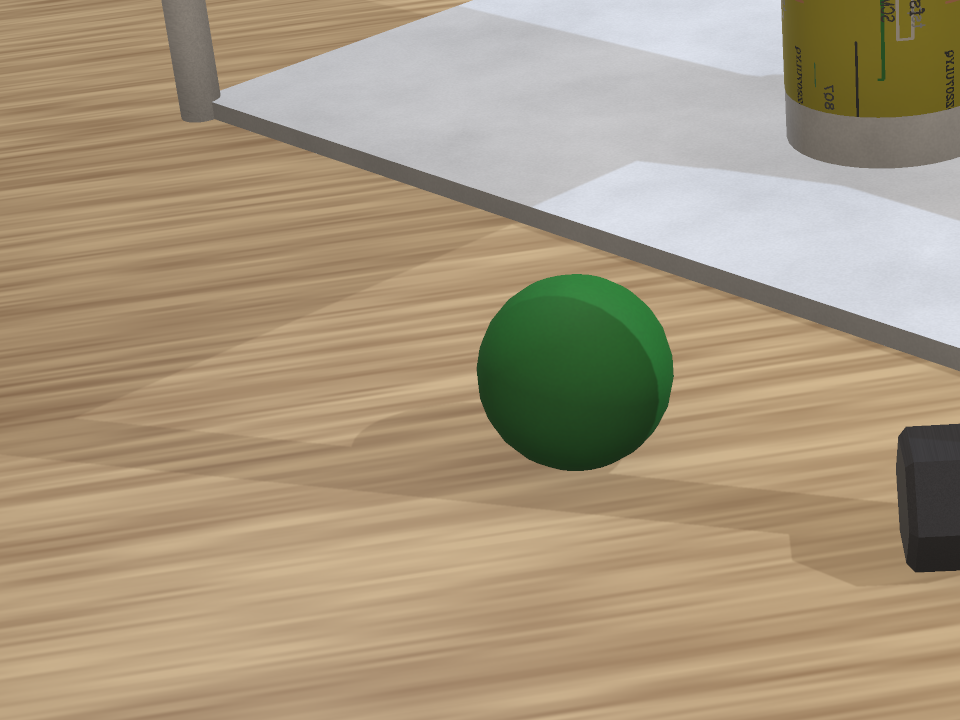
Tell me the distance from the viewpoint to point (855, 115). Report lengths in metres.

0.593 m or so.

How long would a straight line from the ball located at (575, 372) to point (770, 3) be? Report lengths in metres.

Roughly 0.327 m in a straight line.

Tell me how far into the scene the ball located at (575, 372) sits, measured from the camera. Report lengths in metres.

Somewhere near 0.449 m.

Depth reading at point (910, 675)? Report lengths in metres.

I'd say 0.394 m.

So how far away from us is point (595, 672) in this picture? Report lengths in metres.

Its depth is about 0.405 m.

